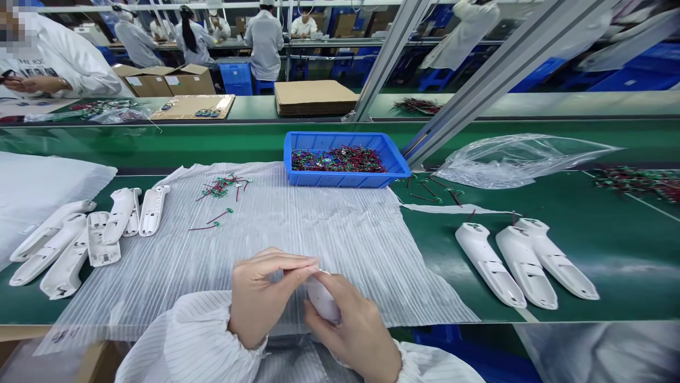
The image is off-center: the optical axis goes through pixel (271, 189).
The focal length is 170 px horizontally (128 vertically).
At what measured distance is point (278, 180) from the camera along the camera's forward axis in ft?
1.307

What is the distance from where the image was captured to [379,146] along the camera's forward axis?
41.3 centimetres

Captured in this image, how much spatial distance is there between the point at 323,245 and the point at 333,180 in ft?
0.569

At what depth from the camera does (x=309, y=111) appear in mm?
648

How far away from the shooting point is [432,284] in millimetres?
247

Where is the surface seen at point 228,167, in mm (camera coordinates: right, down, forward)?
(-106, -73, 410)

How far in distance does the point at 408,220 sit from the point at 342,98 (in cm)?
60.2

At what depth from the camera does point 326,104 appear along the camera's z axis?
62.5 centimetres

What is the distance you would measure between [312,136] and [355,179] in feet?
0.590

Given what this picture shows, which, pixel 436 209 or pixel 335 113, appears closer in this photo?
pixel 436 209

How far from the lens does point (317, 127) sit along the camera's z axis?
64.6 cm

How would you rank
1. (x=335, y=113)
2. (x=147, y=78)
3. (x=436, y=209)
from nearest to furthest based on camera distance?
(x=436, y=209), (x=335, y=113), (x=147, y=78)

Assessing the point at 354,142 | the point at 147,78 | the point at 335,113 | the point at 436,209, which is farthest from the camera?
the point at 147,78

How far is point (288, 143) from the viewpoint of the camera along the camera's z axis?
0.380 m

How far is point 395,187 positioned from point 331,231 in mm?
216

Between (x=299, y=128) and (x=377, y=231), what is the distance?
552 millimetres

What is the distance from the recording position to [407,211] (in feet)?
1.095

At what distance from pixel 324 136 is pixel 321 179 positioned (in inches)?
6.26

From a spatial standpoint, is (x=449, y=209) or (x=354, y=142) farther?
(x=354, y=142)

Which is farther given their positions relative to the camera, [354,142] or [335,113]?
[335,113]

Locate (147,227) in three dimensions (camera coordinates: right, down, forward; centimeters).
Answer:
(-23.3, 9.3, 31.4)

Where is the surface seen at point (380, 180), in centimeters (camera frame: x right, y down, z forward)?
(22.7, -2.4, 34.8)

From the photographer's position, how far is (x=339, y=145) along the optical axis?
1.427 ft
